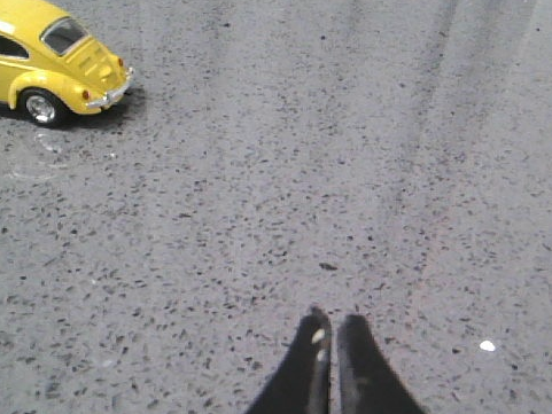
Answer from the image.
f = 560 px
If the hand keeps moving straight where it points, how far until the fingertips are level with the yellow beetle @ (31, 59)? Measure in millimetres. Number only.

147

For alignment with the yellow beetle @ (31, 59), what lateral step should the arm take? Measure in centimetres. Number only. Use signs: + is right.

-12.5

